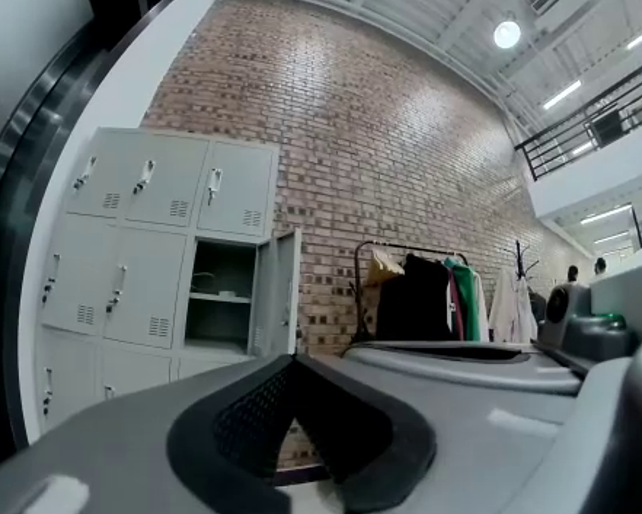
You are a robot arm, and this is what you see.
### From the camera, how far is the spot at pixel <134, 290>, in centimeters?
~59.9 cm

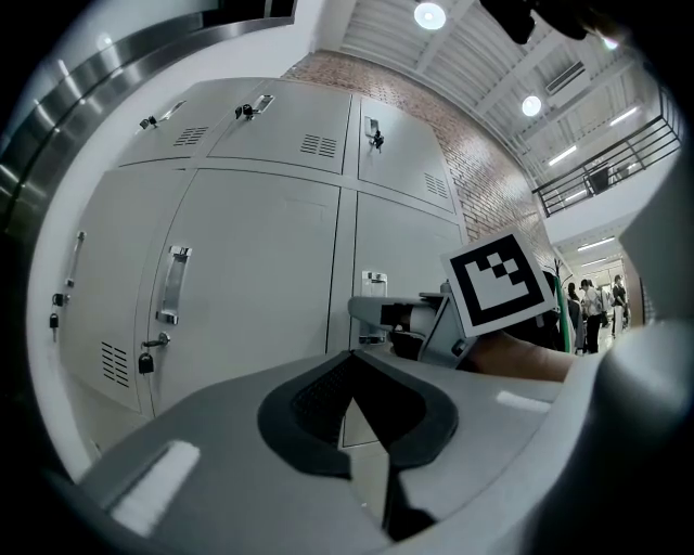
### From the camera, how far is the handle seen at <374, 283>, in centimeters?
~24.5 cm

